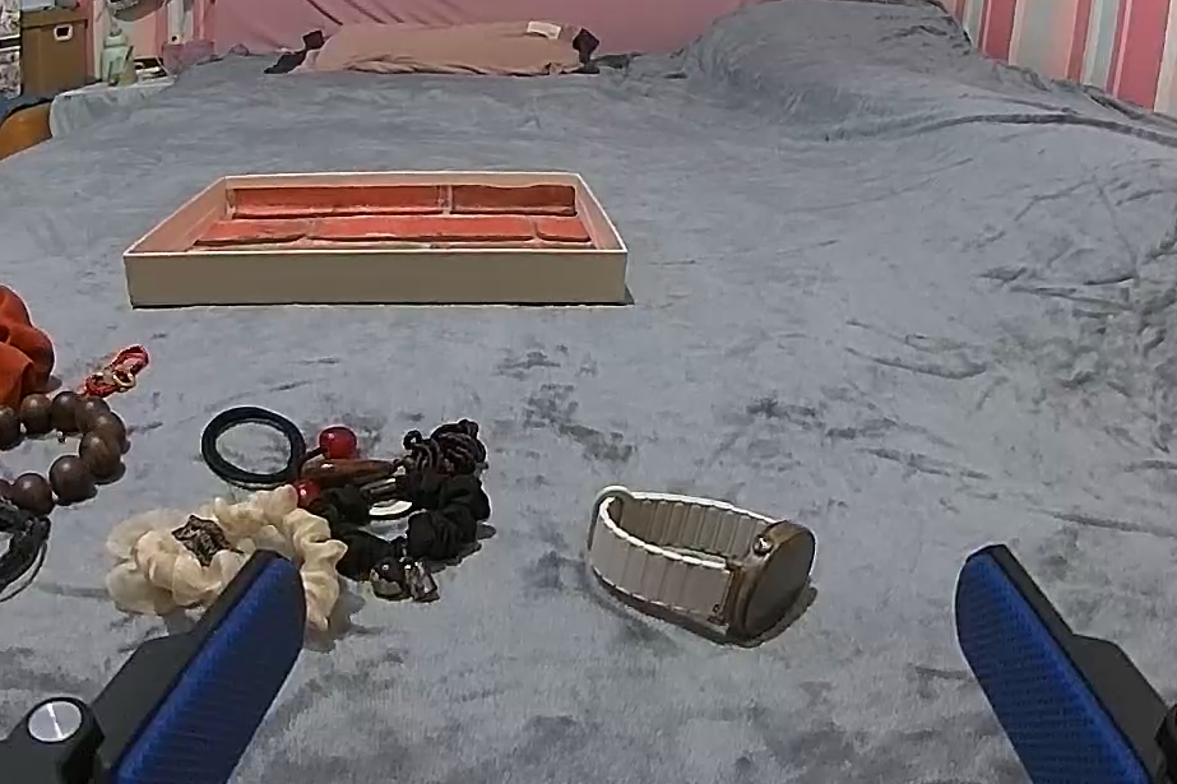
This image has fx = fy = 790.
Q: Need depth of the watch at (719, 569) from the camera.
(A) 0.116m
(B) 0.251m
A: (B) 0.251m
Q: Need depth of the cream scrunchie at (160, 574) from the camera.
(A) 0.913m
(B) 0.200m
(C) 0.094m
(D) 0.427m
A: (B) 0.200m
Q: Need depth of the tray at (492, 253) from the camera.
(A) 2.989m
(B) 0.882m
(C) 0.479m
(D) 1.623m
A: (C) 0.479m
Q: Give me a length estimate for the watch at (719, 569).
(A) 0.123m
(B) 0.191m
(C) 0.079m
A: (C) 0.079m
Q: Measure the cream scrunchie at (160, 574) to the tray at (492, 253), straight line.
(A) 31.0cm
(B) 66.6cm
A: (A) 31.0cm
